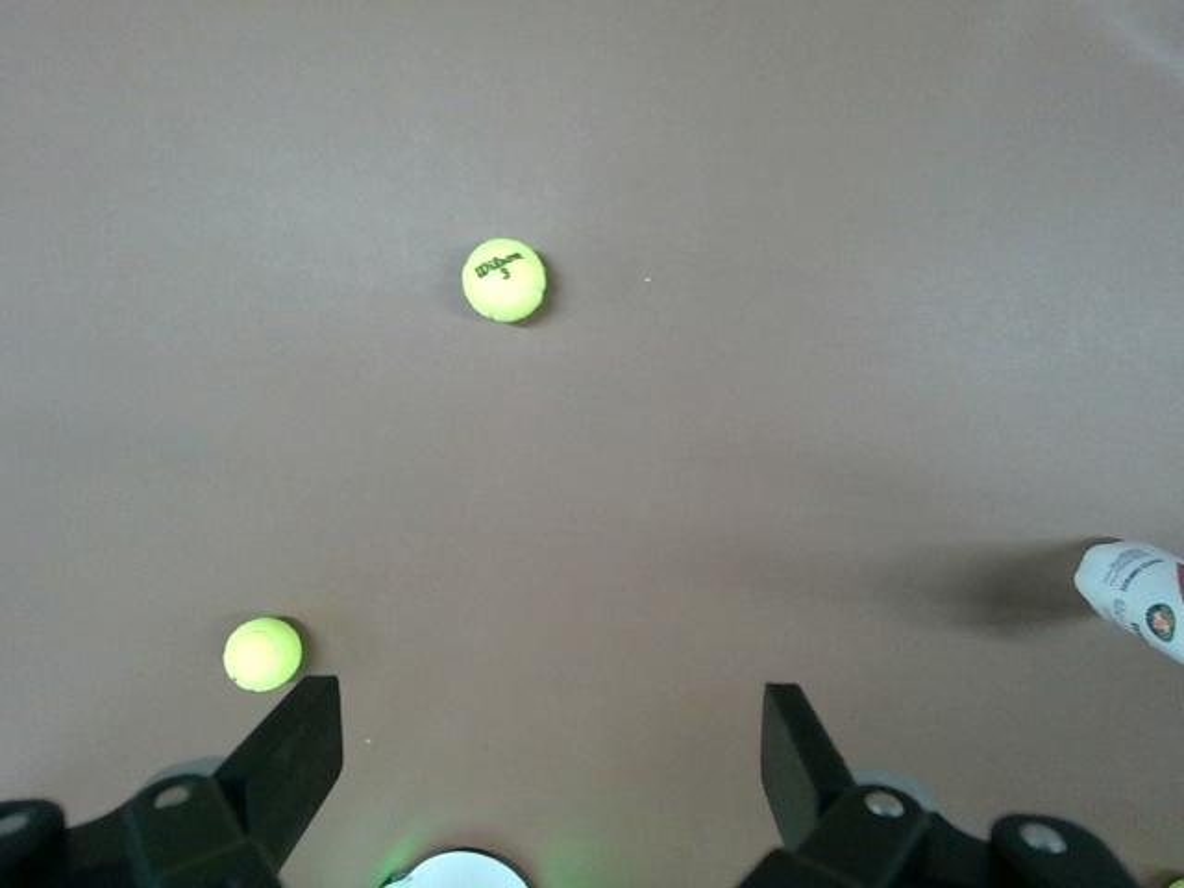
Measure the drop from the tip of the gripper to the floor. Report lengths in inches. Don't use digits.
twenty inches
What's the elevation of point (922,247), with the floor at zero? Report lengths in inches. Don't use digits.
zero inches
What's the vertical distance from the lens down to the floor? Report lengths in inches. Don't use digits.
twenty-six inches
